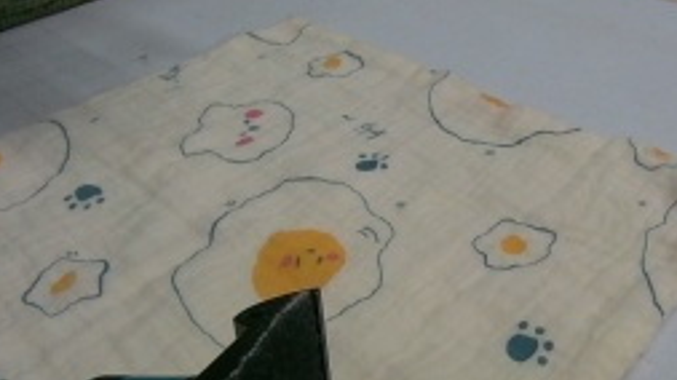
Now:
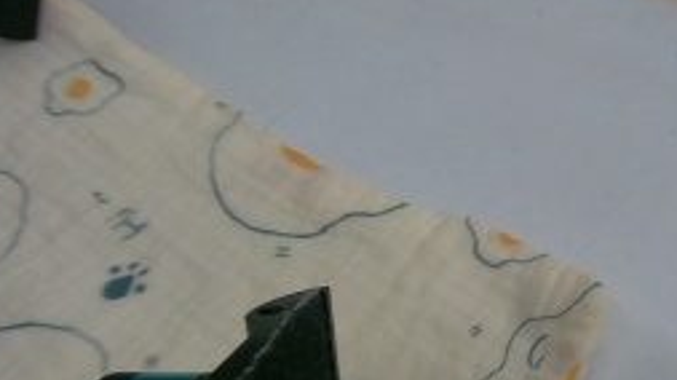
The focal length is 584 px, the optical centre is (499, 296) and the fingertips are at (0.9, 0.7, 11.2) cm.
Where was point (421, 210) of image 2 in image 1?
[591, 133]
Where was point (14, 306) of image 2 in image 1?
[295, 169]
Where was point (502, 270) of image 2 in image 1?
[656, 171]
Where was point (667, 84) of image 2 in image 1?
out of view
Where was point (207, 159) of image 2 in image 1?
[425, 100]
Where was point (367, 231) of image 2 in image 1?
[553, 143]
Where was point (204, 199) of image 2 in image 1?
[426, 122]
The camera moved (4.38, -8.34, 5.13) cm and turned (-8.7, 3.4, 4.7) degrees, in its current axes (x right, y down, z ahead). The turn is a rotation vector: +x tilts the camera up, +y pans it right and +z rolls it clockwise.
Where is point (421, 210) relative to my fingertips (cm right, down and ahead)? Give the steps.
Same point in image 1: (591, 133)
Lens distortion: small
Without the rotation = (591, 133) rotated by (8.7, -3.4, -4.7) degrees = (542, 28)
Disparity in y = 28 − 210 = -182 px
Pixels from centre = 28 − 296 = -268 px
Depth = (focal length × move down − pixels from centre × move ahead) ÷ disparity = (584 × (-8.34) − (-268) × 5.13) ÷ (-182) = (-4870.56 − (-1374.84)) ÷ (-182) = -3495.72 ÷ (-182) = 19.2 cm
Right of the camera = (x − centre x) × depth ÷ focal length = (421 − 499) × 19.2 ÷ 584 = -2.6 cm
Down from the camera = (y − centre y) × depth ÷ focal length = (210 − 296) × 19.2 ÷ 584 = -2.8 cm
From the fingertips = (right, down, depth) − fingertips = (-2.6, -2.8, 19.2) − (0.9, 0.7, 11.2) = (-3.5, -3.5, 8.0) cm
Is that point where the fingertips would close? no
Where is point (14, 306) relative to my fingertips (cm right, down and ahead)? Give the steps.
Same point in image 1: (295, 169)
Lens distortion: small
Without the rotation = (295, 169) rotated by (8.7, -3.4, -4.7) degrees = (231, 88)
Disparity in y = 88 − 306 = -218 px
Pixels from centre = 88 − 296 = -208 px
Depth = (focal length × move down − pixels from centre × move ahead) ÷ disparity = (584 × (-8.34) − (-208) × 5.13) ÷ (-218) = (-4870.56 − (-1067.04)) ÷ (-218) = -3803.52 ÷ (-218) = 17.4 cm
Right of the camera = (x − centre x) × depth ÷ focal length = (14 − 499) × 17.4 ÷ 584 = -14.5 cm
Down from the camera = (y − centre y) × depth ÷ focal length = (306 − 296) × 17.4 ÷ 584 = 0.3 cm
From the fingertips = (right, down, depth) − fingertips = (-14.5, 0.3, 17.4) − (0.9, 0.7, 11.2) = (-15.4, -0.4, 6.2) cm
Is that point where the fingertips would close? no
